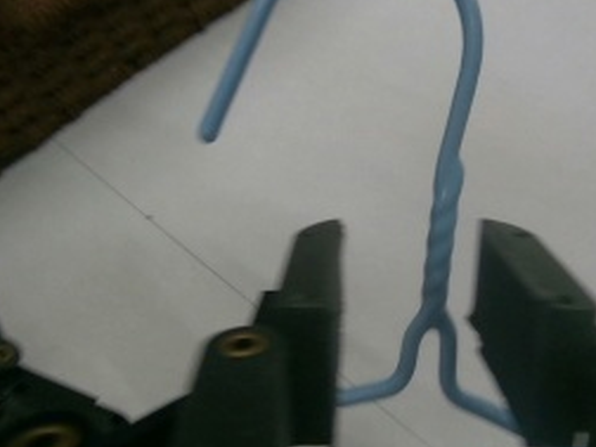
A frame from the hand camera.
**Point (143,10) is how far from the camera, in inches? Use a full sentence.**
In camera coordinates, point (143,10) has a depth of 12 in.

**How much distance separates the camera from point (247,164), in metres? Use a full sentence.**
Point (247,164) has a depth from the camera of 0.28 m.

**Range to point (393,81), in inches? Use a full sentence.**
Point (393,81) sits 11 in from the camera.

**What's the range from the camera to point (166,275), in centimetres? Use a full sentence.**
Along the camera's viewing axis, point (166,275) is 25 cm out.

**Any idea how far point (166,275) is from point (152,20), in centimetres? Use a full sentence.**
A straight line from point (166,275) to point (152,20) would be 17 cm long.

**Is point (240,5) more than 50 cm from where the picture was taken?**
No.

